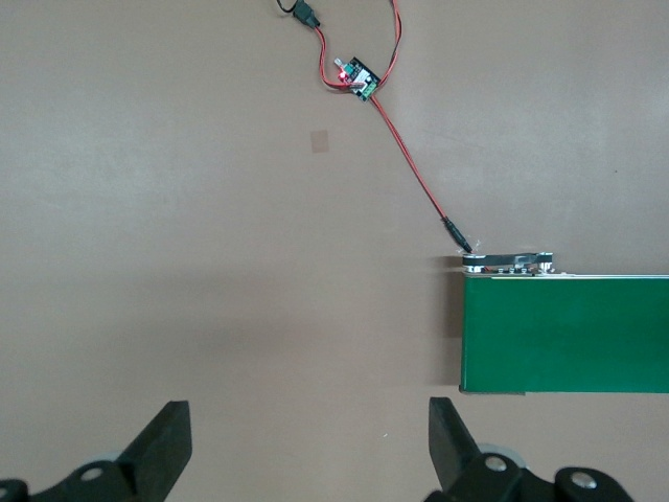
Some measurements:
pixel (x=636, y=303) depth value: 493 millimetres.
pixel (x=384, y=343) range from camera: 586 millimetres.
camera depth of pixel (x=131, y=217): 578 millimetres.
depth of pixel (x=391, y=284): 575 millimetres.
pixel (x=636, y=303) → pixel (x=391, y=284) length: 302 millimetres.
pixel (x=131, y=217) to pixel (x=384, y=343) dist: 407 millimetres.
